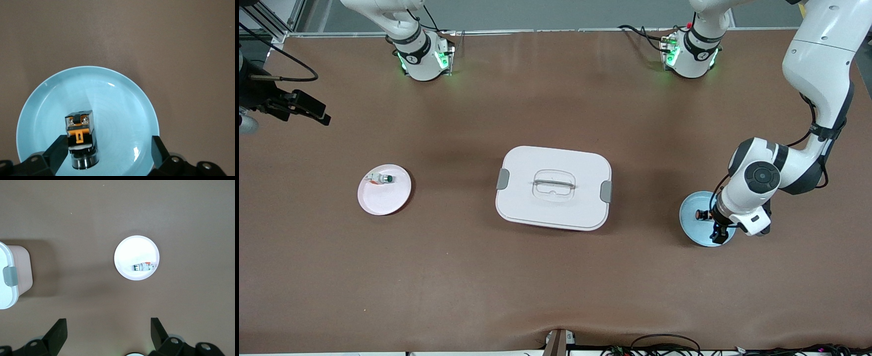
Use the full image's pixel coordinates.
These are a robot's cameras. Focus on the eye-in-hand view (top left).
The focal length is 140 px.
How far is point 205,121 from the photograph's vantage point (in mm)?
212

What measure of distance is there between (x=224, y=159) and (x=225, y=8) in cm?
22.8

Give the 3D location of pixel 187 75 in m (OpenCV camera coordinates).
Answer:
(0.102, -0.022, 0.211)

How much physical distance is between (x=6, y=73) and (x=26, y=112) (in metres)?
0.067

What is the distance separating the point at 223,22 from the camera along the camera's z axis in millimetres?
214

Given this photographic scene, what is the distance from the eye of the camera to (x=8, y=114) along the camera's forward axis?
199mm

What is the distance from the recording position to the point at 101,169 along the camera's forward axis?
20.0 centimetres

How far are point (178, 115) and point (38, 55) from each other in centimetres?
22.2

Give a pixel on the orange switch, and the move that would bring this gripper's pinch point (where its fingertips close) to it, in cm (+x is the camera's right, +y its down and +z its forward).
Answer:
(81,137), offset (-3.4, -0.5, 0.3)

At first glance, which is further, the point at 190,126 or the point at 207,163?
the point at 190,126

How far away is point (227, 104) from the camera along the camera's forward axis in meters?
0.213

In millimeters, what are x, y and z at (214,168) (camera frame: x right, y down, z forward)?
(64, 52, 93)

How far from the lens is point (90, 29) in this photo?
20.5 cm

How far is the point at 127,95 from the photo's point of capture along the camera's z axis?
20.1 centimetres

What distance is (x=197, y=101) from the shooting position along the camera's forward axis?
211 millimetres

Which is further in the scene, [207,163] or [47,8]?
[47,8]

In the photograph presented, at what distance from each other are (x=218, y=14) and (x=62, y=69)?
246 mm
